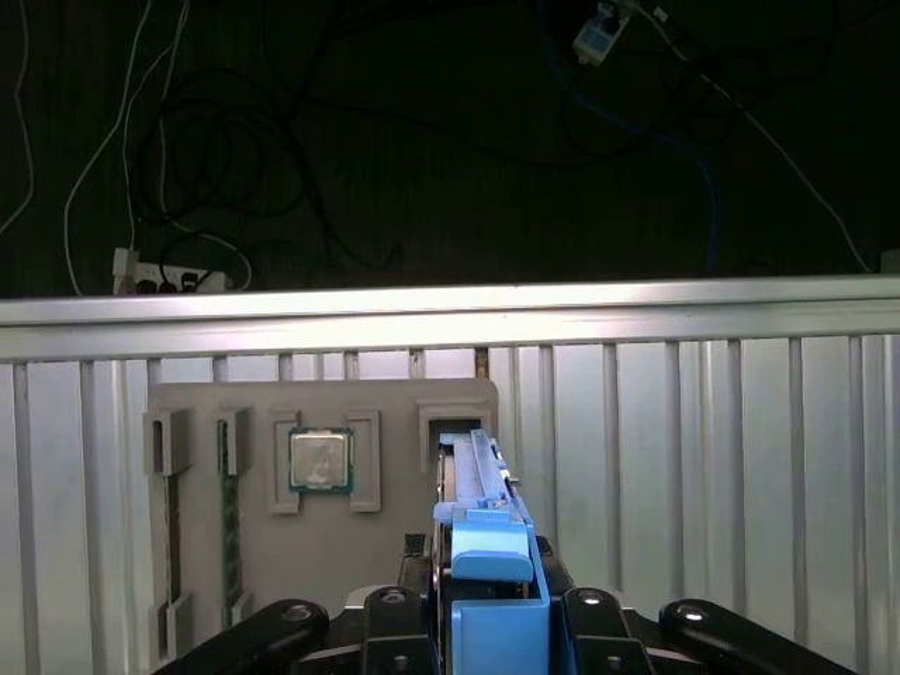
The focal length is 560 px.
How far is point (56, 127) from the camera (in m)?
1.162
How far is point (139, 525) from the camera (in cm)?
33.7
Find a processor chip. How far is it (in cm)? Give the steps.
Location: (319, 450)
Edges: (320, 429), (320, 491)
Span in the image = 491 - 429 = 62 px
Actual span ≈ 3.6 cm
Depth = focal length · actual span / span in the image = 560 · 3.6 / 62 = 32.5 cm
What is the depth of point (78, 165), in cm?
116.3
